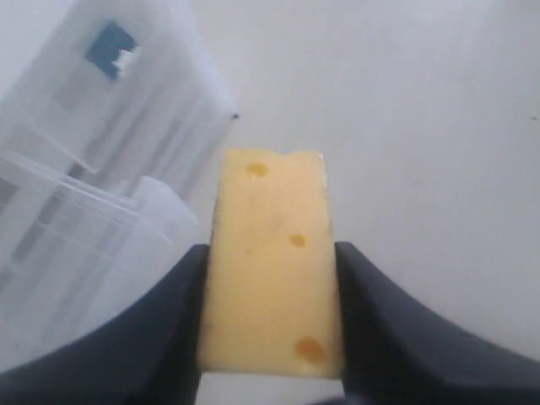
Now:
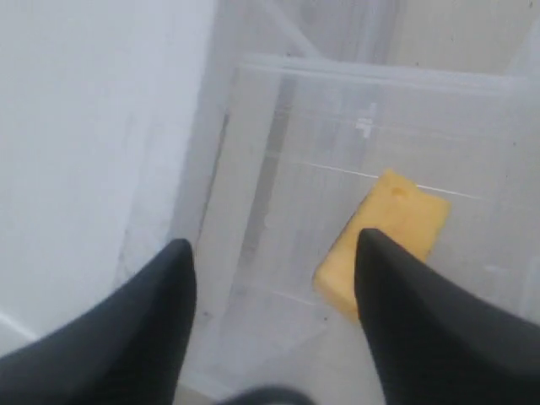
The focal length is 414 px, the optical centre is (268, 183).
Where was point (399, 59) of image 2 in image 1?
[202, 175]
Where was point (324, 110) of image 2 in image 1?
[104, 194]
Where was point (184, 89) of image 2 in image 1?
out of view
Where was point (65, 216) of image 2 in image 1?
out of view
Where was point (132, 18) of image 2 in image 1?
out of view
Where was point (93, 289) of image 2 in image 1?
out of view
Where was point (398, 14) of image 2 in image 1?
[210, 144]
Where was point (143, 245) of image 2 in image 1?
out of view
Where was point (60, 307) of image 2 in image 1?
out of view
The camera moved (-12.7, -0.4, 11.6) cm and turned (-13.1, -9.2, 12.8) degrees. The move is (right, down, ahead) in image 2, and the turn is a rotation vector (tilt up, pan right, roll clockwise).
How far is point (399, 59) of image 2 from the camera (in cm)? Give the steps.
Match in image 1: (202, 175)
Lens distortion: small
Corrected for the turn = (202, 175) rotated by (13.1, 9.2, -12.8) degrees = (257, 87)
Parallax in x = 257 - 399 = -142 px
Pixels from centre = 257 - 268 = -11 px
Depth = (focal length × move right - pixels from centre × move ahead) / parallax = (414 × (-12.7) - (-11) × 11.6) / (-142) = (-5257.8 - (-127.6)) / (-142) = -5130.2 / (-142) = 36.1 cm
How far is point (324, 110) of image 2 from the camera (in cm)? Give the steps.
Match in image 1: (104, 194)
Lens distortion: small
Corrected for the turn = (104, 194) rotated by (13.1, 9.2, -12.8) degrees = (171, 128)
Parallax in x = 171 - 324 = -153 px
Pixels from centre = 171 - 268 = -97 px
Depth = (focal length × move right - pixels from centre × move ahead) / parallax = (414 × (-12.7) - (-97) × 11.6) / (-153) = (-5257.8 - (-1125.2)) / (-153) = -4132.6 / (-153) = 27.0 cm
